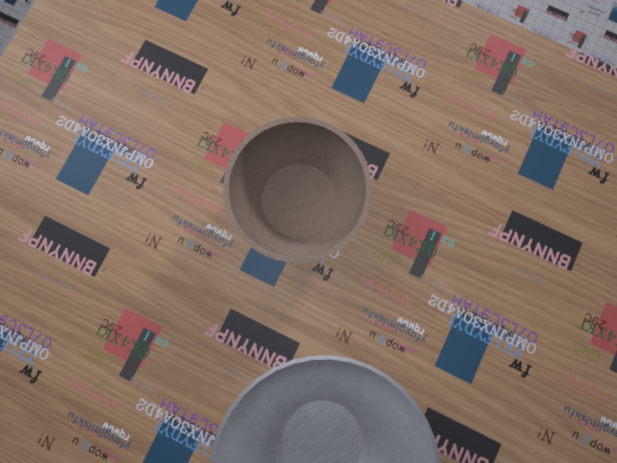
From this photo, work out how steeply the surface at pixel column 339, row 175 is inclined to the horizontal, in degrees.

61

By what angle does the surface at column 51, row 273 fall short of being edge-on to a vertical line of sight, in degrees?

90

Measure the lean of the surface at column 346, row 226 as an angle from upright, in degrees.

19

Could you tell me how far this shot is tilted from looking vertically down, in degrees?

7

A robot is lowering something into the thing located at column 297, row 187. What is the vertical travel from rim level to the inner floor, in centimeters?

5.1

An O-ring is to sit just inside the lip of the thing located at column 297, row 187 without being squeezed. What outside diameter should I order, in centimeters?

11.1

